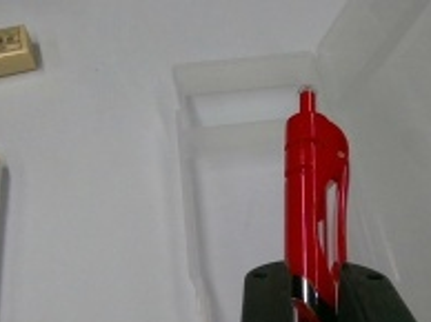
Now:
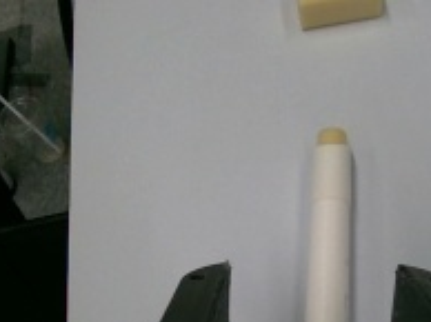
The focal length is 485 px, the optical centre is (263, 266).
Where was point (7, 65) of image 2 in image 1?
out of view
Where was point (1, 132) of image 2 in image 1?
out of view
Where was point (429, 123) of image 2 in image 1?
[64, 143]
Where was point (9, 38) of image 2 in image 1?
out of view
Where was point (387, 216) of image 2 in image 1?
[29, 210]
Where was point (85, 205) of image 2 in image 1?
out of view
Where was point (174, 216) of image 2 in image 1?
out of view
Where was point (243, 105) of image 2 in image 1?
out of view
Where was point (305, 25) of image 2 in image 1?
out of view
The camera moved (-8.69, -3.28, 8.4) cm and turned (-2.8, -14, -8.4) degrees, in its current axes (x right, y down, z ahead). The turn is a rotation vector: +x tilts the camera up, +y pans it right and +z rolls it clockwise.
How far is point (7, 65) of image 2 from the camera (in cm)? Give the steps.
Same point in image 1: out of view, so can't triangulate
Depth by eye ≈ 123.6 cm
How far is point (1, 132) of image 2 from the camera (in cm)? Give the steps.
Same point in image 1: out of view, so can't triangulate
Depth by eye ≈ 114.2 cm
